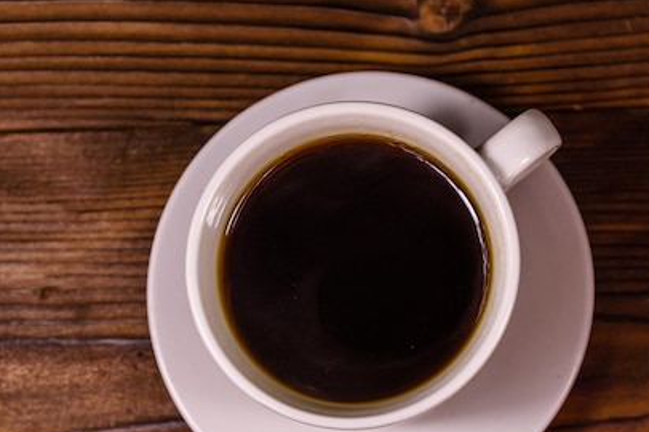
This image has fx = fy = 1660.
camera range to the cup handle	48 cm
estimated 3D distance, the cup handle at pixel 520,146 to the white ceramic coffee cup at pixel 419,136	4 cm
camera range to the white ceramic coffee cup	50 cm
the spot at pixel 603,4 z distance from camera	56 cm
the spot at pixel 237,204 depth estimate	51 cm
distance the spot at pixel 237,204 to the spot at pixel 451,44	10 cm
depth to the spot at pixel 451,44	56 cm
